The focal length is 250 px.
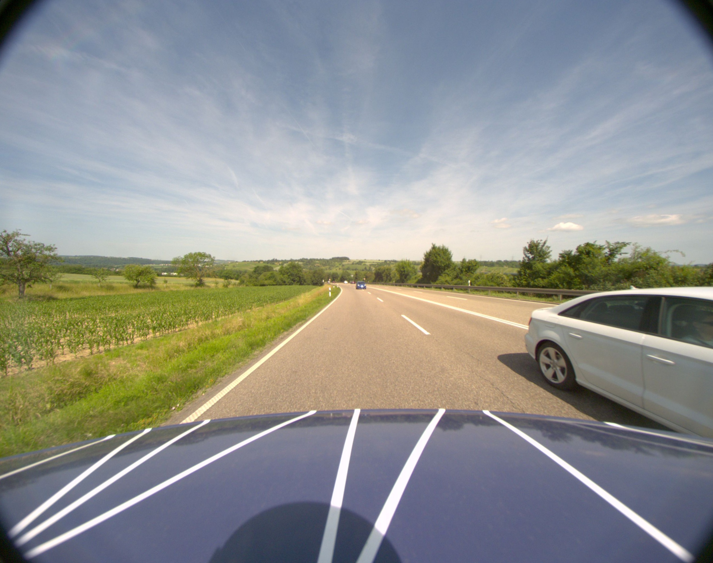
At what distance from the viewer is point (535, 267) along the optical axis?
69.3ft

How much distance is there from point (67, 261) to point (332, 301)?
2730cm

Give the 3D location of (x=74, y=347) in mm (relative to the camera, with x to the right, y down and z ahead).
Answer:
(-9077, 2020, 8028)

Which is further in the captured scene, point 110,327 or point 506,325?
point 110,327

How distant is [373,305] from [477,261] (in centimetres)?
2582

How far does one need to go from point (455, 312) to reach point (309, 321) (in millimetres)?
7198

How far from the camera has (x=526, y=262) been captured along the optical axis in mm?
22962

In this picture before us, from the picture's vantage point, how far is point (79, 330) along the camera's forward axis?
10325 mm

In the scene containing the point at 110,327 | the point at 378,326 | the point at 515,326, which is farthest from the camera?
the point at 110,327

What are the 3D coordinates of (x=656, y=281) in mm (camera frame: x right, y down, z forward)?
(14398, -160, 12072)

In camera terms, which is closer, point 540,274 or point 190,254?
point 540,274

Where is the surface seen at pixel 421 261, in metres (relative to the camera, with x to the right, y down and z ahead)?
(13.22, -4.79, 51.97)

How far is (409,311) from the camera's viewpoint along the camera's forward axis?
13.4m

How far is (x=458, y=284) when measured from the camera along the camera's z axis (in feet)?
113

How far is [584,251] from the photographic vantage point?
1674 cm

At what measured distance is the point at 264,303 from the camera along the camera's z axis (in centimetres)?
2554

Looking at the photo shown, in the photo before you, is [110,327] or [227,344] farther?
[110,327]

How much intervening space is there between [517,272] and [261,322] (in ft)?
74.3

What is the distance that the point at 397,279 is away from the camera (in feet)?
245

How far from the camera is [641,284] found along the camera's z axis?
12.9 m

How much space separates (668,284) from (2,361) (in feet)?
78.7

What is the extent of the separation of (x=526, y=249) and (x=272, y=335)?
923 inches

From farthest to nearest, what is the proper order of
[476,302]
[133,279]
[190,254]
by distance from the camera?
1. [190,254]
2. [133,279]
3. [476,302]
